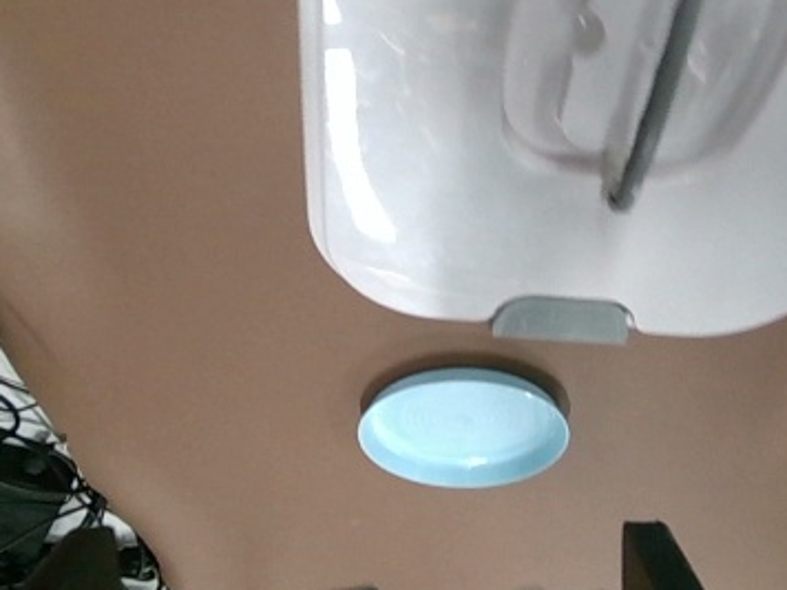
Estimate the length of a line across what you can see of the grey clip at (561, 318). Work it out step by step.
Real size ≈ 6.7 cm
Endpoints: (492, 316), (633, 322)
Size in pixels = sqrt((633 - 492)^2 + (322 - 316)^2) = 141 px
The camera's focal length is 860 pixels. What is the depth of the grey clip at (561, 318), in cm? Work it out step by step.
Distance = focal length * real size / size in pixels = 860 * 6.7 / 141 = 40.9 cm
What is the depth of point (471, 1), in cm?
28.5
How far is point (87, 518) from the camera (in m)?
0.916
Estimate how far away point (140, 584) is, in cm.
103.8
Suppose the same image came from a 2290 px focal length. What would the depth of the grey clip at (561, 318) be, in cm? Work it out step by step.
Distance = focal length * real size / size in pixels = 2290 * 6.7 / 141 = 108.8 cm
